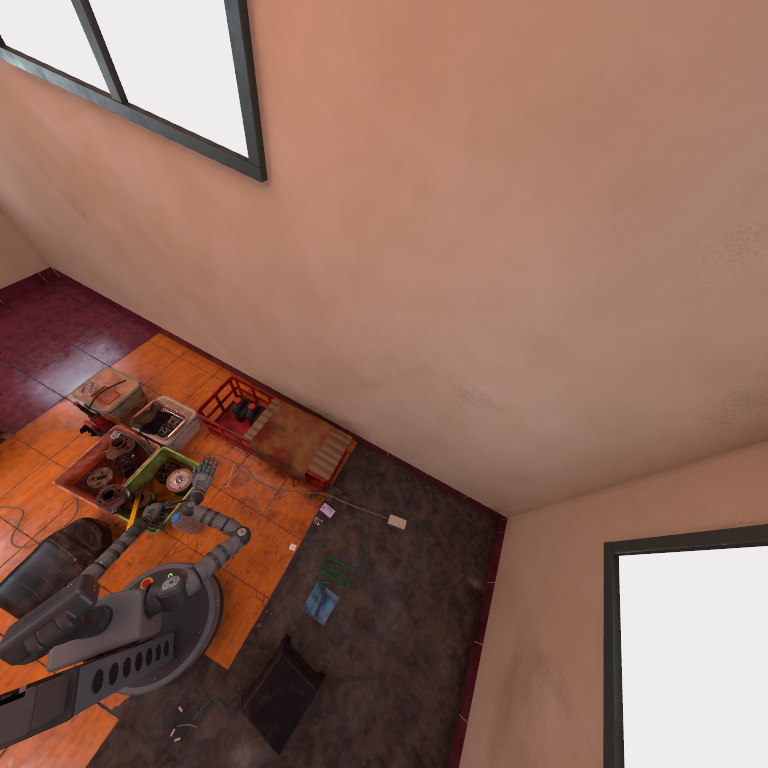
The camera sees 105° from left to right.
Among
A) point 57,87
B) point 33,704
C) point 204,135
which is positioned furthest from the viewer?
point 57,87

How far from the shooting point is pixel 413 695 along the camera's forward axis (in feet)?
4.739

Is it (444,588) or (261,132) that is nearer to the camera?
(261,132)

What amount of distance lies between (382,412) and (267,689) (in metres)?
1.283

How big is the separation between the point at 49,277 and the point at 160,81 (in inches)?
97.90

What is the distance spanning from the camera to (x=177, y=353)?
2206 millimetres

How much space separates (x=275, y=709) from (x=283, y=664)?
5.26 inches

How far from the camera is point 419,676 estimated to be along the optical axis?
1487 millimetres

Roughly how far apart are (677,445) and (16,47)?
8.426 feet

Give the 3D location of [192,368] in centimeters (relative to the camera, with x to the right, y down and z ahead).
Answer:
(-142.5, -11.5, 216.3)

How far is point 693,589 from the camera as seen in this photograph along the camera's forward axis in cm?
80.5

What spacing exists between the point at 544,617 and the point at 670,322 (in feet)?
4.145

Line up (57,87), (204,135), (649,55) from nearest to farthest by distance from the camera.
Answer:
1. (649,55)
2. (204,135)
3. (57,87)

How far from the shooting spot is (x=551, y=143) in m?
0.587

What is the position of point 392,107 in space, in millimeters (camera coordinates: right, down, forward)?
(19, -624, 657)

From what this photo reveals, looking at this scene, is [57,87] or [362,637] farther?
[362,637]

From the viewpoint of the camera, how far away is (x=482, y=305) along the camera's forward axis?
908 millimetres

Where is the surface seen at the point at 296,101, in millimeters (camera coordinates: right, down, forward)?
(-220, -711, 731)

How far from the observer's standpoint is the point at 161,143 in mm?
1000

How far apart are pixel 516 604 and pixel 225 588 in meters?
1.489

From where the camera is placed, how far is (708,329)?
69.5 centimetres

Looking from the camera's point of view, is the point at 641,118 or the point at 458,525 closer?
the point at 641,118

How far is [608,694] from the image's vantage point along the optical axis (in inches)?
33.48
